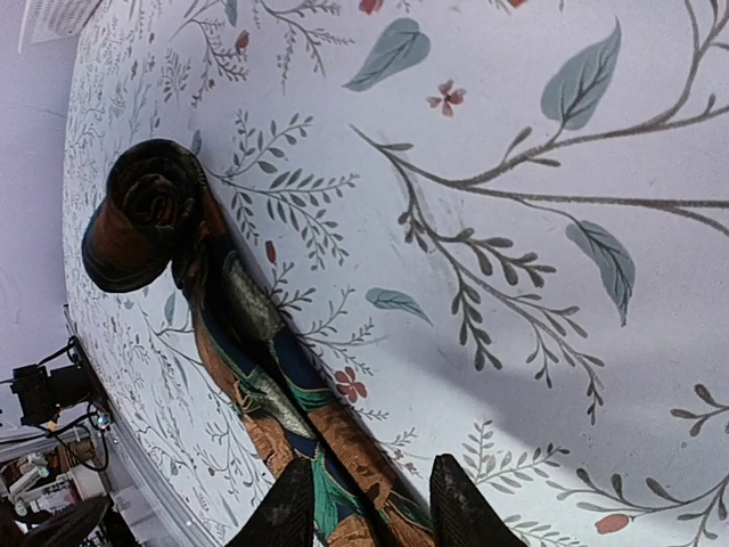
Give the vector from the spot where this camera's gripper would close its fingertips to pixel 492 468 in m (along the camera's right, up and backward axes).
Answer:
(0.038, -0.009, -0.013)

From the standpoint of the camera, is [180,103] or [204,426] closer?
[180,103]

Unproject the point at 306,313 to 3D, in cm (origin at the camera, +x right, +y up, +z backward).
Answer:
(-2.3, -1.7, -14.8)

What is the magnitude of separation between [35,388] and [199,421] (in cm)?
40.3

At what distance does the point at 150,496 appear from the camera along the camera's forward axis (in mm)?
389

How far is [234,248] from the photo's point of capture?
166 mm

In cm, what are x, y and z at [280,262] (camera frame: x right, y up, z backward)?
(-3.4, 0.3, -15.4)

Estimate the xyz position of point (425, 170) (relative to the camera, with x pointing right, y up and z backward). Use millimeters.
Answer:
(17, 29, -109)

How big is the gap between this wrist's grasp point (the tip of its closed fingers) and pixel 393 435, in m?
0.037

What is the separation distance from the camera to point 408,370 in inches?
4.81

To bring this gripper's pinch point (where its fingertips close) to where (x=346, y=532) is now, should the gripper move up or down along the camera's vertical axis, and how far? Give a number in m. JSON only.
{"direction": "down", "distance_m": 0.056}

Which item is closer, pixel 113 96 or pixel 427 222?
pixel 427 222

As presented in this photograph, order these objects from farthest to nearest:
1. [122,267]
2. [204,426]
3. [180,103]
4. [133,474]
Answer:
[133,474]
[204,426]
[180,103]
[122,267]

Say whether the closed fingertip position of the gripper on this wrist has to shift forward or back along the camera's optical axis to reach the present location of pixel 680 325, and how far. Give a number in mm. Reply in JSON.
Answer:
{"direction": "back", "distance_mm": 23}

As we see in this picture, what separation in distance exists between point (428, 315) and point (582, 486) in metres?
0.070

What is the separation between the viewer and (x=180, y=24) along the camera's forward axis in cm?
19.8

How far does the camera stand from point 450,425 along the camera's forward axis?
114 mm

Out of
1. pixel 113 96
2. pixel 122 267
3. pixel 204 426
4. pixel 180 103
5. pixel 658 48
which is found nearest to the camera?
pixel 658 48

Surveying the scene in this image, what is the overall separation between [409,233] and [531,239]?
3.7cm

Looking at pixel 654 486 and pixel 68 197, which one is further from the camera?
pixel 68 197

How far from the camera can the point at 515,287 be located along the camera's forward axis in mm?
97

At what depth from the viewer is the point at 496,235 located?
0.324 ft

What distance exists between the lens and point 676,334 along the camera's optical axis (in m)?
0.072

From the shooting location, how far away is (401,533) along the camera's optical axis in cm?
12.4

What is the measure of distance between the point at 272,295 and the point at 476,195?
9.6 centimetres

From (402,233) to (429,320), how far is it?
2.8 cm

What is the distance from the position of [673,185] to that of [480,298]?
59mm
